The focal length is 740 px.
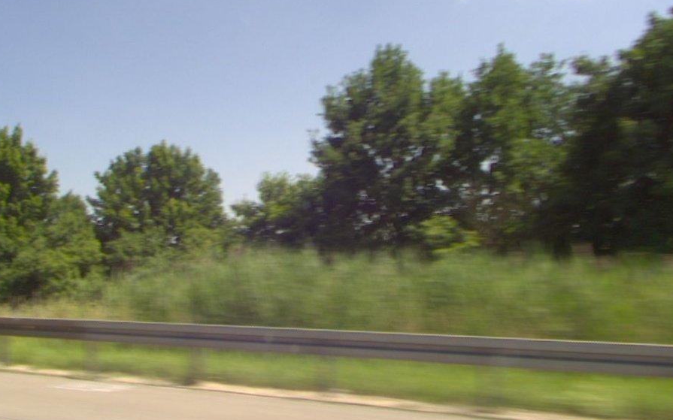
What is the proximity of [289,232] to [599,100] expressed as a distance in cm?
1383

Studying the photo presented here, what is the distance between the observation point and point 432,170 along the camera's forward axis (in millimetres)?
34814

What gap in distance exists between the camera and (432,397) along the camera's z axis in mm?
9055

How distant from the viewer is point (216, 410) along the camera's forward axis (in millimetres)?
7919

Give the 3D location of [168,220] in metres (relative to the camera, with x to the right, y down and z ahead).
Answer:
(-9.12, 0.54, 39.17)

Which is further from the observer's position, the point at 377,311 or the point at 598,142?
the point at 598,142

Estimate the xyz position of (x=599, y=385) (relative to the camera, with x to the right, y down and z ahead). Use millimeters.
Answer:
(2991, 1960, 8819)

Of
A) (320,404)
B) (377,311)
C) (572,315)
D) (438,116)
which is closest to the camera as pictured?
(320,404)

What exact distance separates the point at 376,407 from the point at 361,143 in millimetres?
28433

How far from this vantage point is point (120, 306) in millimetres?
15375

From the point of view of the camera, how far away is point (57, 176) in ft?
150

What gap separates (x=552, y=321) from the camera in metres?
11.8

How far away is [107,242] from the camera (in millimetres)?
39123

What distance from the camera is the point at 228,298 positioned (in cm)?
1336

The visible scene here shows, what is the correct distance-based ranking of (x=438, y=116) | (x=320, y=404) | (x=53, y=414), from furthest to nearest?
(x=438, y=116) > (x=320, y=404) > (x=53, y=414)

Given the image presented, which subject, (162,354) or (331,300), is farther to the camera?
(331,300)

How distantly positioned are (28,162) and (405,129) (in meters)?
24.0

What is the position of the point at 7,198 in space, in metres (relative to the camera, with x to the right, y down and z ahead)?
(-19.87, -0.70, 42.83)

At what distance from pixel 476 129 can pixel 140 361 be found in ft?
86.8

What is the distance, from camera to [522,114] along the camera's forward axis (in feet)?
119

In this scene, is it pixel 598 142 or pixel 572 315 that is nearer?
pixel 572 315

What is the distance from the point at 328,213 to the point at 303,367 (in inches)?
1071

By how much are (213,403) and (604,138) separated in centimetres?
2527
